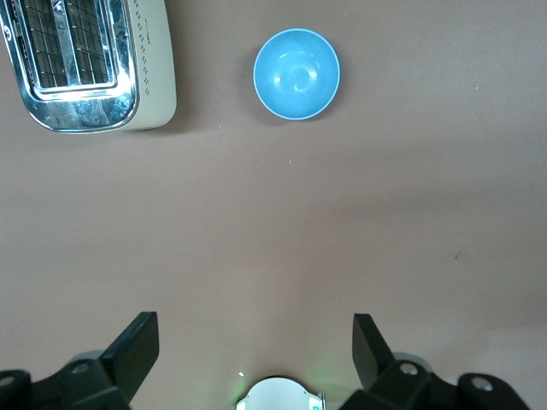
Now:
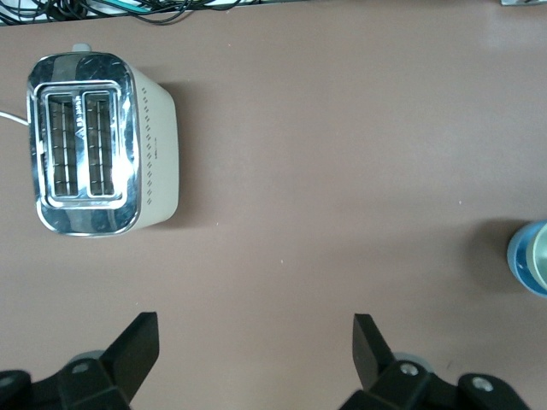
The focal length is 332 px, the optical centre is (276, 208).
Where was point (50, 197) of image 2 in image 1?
[36, 89]
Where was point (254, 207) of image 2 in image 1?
[258, 106]
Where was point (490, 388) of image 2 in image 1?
on the gripper
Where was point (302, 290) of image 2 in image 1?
[312, 192]
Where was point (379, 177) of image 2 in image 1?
[392, 64]
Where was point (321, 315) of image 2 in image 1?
[332, 216]
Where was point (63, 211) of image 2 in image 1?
[53, 104]
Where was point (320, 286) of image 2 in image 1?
[331, 186]
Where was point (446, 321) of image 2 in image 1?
[457, 215]
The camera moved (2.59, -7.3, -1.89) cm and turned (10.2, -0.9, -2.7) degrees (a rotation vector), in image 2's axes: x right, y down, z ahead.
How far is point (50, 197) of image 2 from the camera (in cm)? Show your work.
Same point in image 1: (36, 89)
Lens distortion: small
Corrected for the turn = (36, 89) rotated by (-10.2, 0.9, 2.7) degrees = (59, 143)
Disparity in y = 143 - 197 = -54 px
Pixels from centre = 143 - 208 = -65 px
Depth = (focal length * move down - pixels from centre * move ahead) / disparity = (332 * (-7.3) - (-65) * (-1.89)) / (-54) = (-2423.6 - 122.85) / (-54) = -2546.45 / (-54) = 47.2 cm
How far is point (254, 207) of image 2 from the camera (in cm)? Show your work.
Same point in image 1: (258, 106)
Lens distortion: small
Corrected for the turn = (258, 106) rotated by (-10.2, 0.9, 2.7) degrees = (267, 167)
Disparity in y = 167 - 207 = -40 px
Pixels from centre = 167 - 208 = -41 px
Depth = (focal length * move down - pixels from centre * move ahead) / disparity = (332 * (-7.3) - (-41) * (-1.89)) / (-40) = (-2423.6 - 77.49) / (-40) = -2501.09 / (-40) = 62.5 cm
